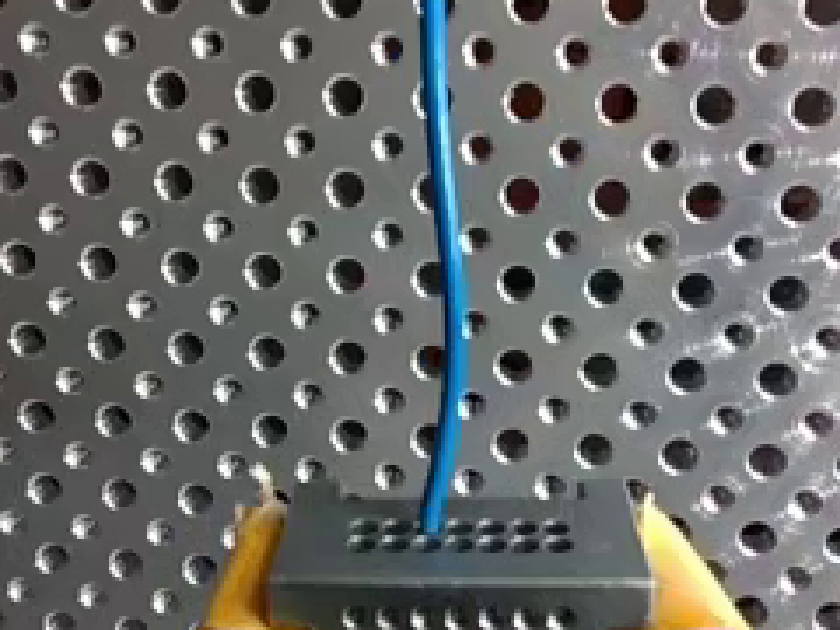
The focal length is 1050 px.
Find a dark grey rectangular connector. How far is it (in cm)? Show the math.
Pixel: (526, 586)
Endpoints: (271, 570), (649, 570)
Apparent span = 649 - 271 = 378 px
Real span ≈ 4.0 cm
Depth = focal length * real span / apparent span = 1050 * 4.0 / 378 = 11.1 cm
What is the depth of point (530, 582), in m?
0.110
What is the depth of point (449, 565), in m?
0.112
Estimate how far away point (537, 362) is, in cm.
24.8
